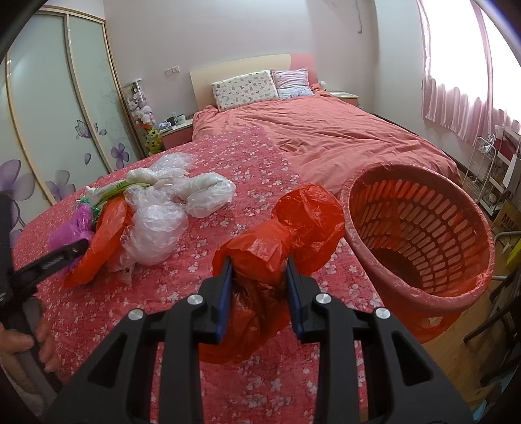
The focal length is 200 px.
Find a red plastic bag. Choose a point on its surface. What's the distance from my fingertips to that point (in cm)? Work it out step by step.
Where the fingertips would meet: pixel (261, 269), depth ≈ 12.9 cm
Red plastic bag: pixel (310, 211), depth ≈ 13.7 cm
Ahead = object depth − fingertip depth = 13.7 − 12.9 = 0.8 cm
Right of the fingertips ≈ 3.4 cm
Down from the fingertips ≈ -3.8 cm
Straight-line distance = √(ahead² + right² + down²) = √(0.8² + 3.4² + (-3.8)²) = 5.2 cm
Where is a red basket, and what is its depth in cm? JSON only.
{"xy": [416, 233], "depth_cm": 33.9}
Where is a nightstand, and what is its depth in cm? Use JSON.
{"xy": [346, 98], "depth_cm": 201.7}
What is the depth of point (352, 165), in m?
0.721
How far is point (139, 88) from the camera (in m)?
1.617
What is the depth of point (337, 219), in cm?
13.5
